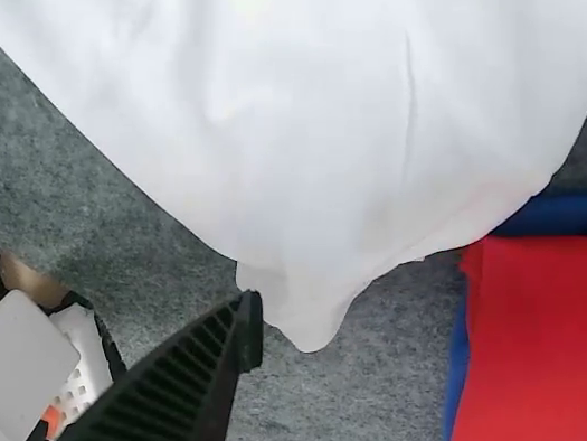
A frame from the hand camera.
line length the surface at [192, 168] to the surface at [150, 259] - 0.05 m.
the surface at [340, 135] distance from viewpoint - 0.16 m.
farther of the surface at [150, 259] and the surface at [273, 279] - The surface at [150, 259].
